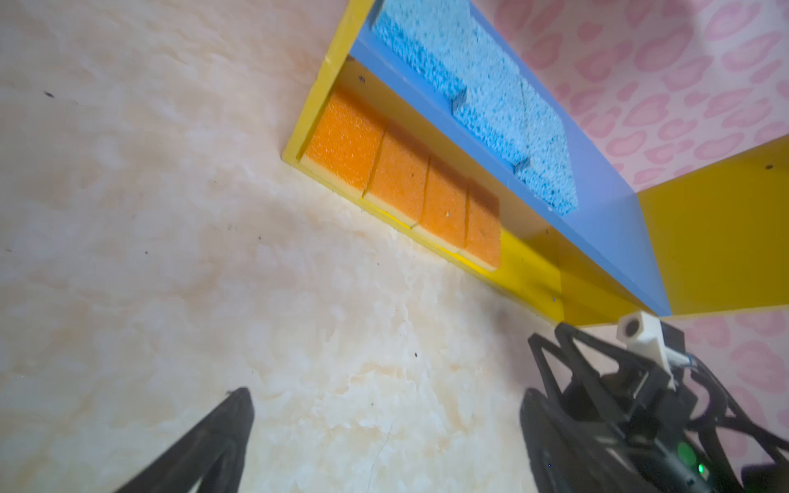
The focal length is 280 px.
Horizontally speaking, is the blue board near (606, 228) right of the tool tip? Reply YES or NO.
YES
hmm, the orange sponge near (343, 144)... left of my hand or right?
left
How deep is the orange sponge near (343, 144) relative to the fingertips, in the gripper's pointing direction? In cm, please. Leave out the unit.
24.1
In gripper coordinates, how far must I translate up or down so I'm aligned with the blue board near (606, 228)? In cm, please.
down 4.1
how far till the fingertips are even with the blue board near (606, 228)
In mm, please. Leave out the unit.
235
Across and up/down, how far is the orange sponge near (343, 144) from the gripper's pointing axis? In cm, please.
left 3.9 and up 4.7
